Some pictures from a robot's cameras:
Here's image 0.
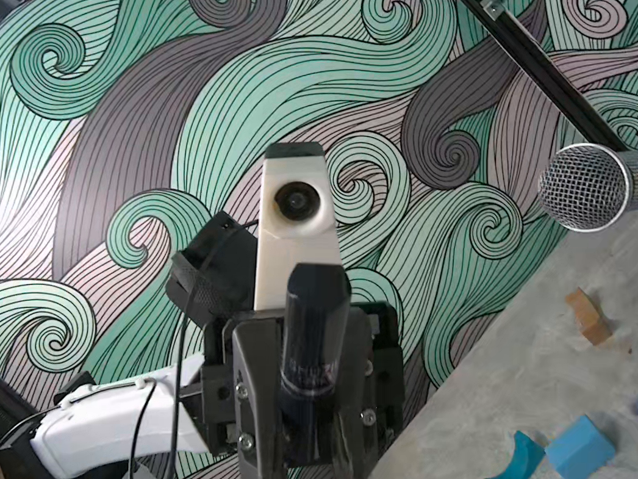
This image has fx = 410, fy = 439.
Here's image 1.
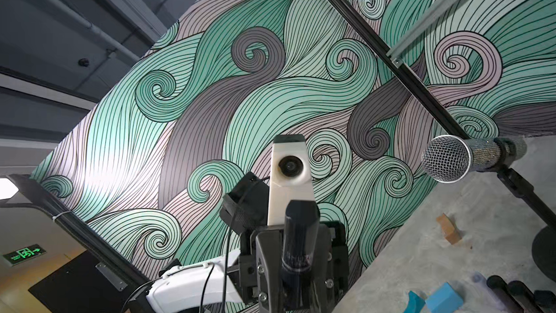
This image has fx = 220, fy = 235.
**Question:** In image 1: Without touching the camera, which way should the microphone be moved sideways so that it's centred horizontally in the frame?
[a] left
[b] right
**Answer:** a

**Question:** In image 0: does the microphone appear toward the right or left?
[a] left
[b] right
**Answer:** b

